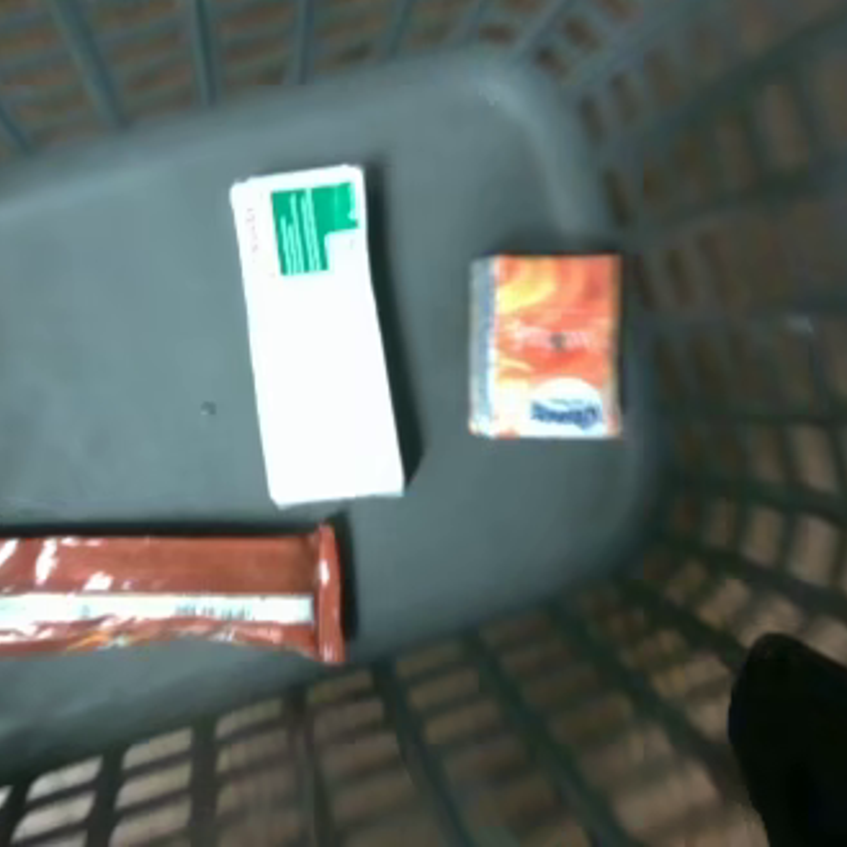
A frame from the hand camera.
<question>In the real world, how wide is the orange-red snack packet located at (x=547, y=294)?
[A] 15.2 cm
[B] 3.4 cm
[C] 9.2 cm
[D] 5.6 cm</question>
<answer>[D] 5.6 cm</answer>
